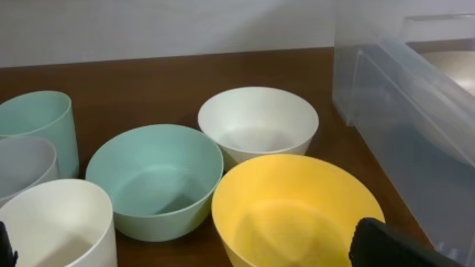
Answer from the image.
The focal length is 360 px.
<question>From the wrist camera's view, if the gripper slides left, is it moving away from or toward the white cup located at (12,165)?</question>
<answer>toward</answer>
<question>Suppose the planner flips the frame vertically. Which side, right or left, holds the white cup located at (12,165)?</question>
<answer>left</answer>
